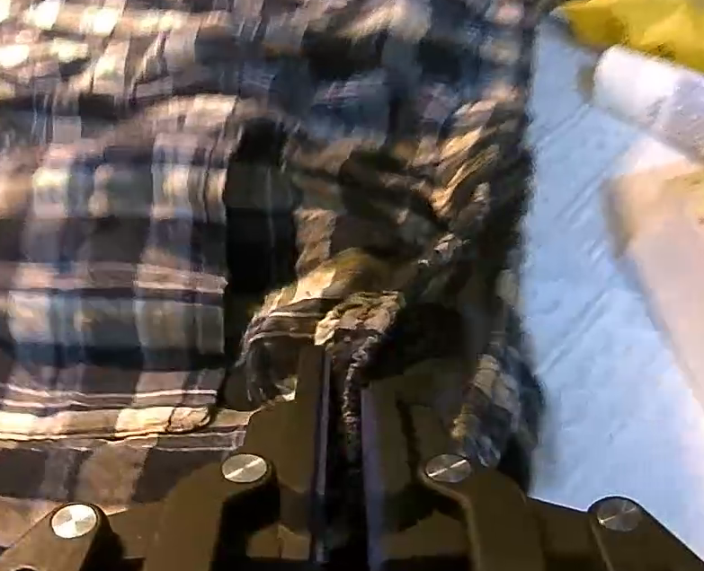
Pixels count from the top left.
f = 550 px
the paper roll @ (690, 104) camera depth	8.6 inches
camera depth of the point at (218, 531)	2.5 inches
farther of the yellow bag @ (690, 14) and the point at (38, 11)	the point at (38, 11)
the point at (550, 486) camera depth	6.1 inches
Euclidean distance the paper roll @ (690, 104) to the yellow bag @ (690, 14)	2.0 inches
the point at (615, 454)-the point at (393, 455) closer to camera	the point at (393, 455)
